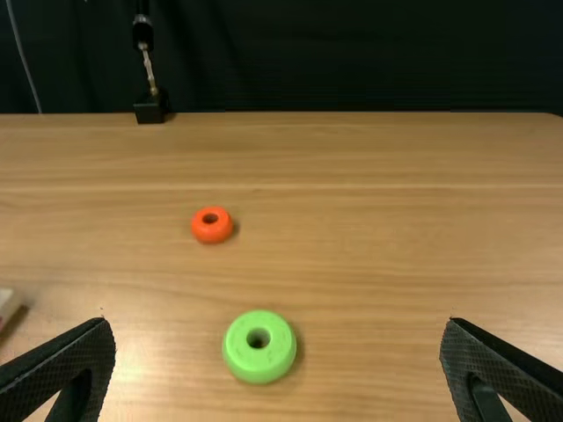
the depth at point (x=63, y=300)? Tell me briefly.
Approximately 298 millimetres.
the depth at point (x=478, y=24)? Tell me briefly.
Approximately 592 millimetres.
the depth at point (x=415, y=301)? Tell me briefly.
Approximately 290 millimetres.
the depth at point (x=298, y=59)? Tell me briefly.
Approximately 656 millimetres.
